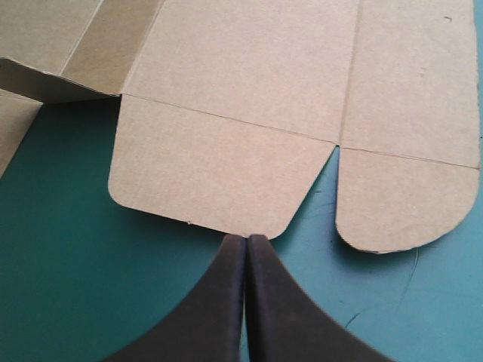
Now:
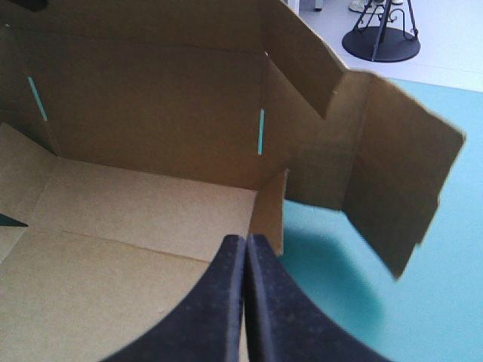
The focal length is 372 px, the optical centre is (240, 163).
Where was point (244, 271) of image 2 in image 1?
on the gripper
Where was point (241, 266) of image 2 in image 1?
on the gripper
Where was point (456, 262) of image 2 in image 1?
[476, 21]
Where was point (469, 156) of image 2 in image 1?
out of view
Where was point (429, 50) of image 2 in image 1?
out of view
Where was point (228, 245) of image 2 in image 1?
on the gripper
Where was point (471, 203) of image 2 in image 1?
out of view
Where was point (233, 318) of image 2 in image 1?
on the gripper
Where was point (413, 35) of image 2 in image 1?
out of view
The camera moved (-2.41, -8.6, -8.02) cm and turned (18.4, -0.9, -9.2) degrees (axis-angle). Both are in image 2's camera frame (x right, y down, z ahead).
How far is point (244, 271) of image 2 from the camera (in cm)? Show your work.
Same point in image 1: it moves with the camera, so can't triangulate
Depth by eye ≈ 9.8 cm
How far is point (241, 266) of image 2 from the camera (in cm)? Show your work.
Same point in image 1: it moves with the camera, so can't triangulate
Depth by eye ≈ 9.7 cm
